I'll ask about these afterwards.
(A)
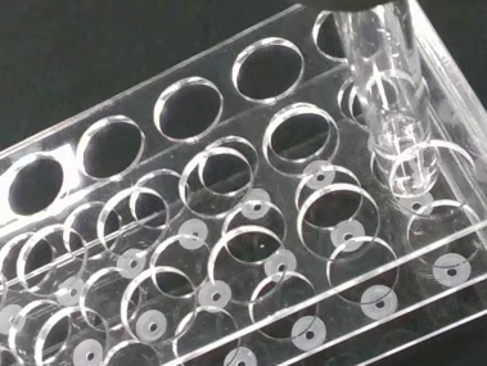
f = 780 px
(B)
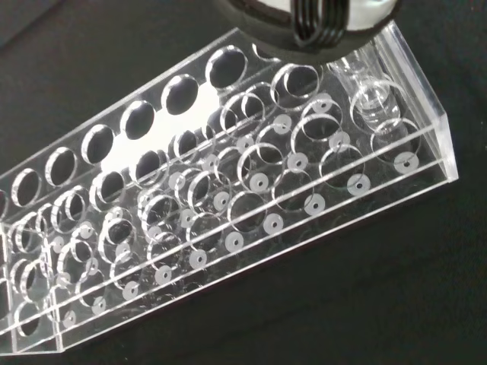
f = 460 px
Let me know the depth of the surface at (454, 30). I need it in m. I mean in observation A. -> 0.279 m
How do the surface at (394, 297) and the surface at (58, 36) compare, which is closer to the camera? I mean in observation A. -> The surface at (394, 297)
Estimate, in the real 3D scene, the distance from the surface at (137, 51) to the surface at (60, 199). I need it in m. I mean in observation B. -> 0.115 m
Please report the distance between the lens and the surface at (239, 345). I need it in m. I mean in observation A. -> 0.250 m
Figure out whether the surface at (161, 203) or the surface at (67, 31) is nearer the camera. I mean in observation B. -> The surface at (161, 203)
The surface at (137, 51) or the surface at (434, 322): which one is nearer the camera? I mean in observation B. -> The surface at (434, 322)
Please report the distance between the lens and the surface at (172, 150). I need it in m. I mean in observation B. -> 0.281 m
